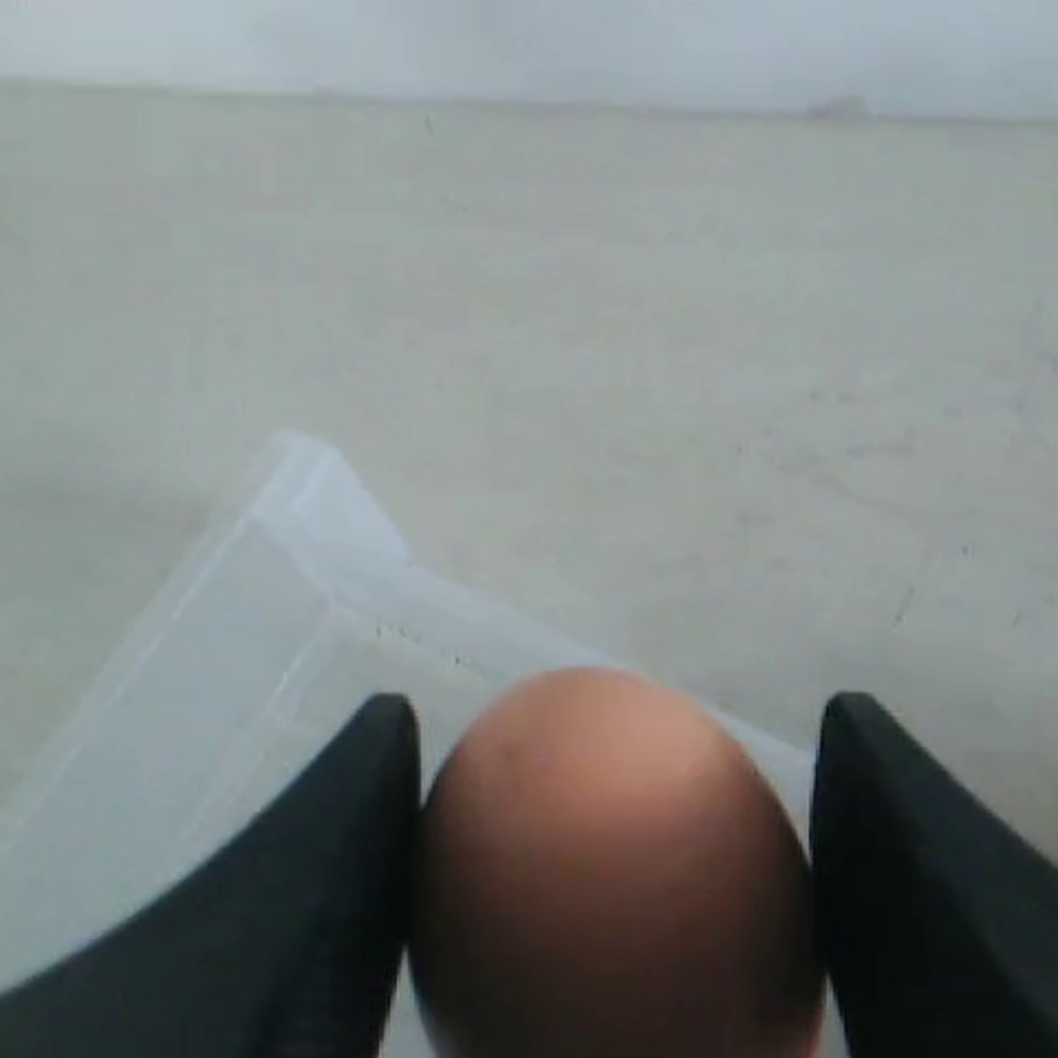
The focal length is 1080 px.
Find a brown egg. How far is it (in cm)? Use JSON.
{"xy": [613, 891], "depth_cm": 9.1}
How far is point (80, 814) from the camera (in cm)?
30.5
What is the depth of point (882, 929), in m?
0.097
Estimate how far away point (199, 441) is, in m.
0.407
